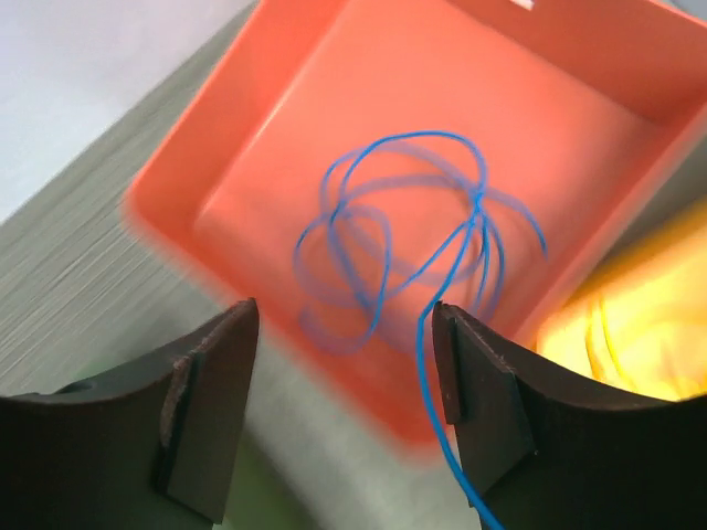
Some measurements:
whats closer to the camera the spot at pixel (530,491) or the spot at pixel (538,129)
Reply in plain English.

It's the spot at pixel (530,491).

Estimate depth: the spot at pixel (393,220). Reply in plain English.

About 9.6 inches from the camera.

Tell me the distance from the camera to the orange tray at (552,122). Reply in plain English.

The orange tray at (552,122) sits about 9.1 inches away.

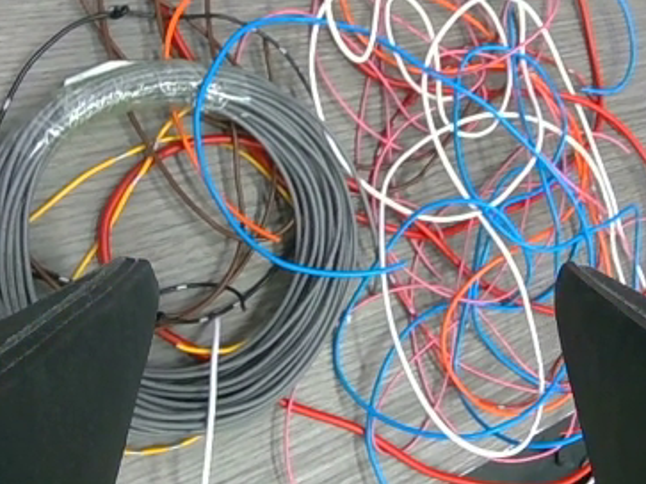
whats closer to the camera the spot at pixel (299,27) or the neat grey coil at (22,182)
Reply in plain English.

It's the neat grey coil at (22,182).

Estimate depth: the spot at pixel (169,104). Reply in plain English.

About 8.7 inches from the camera.

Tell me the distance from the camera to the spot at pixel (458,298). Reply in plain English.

The spot at pixel (458,298) sits about 10.5 inches away.

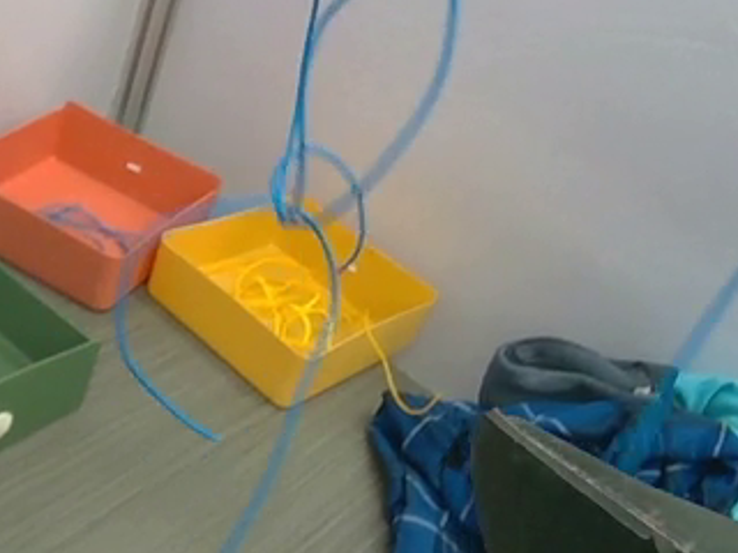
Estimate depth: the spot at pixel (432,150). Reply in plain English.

About 33.3 inches from the camera.

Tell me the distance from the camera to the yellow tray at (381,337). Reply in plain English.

The yellow tray at (381,337) sits about 31.7 inches away.

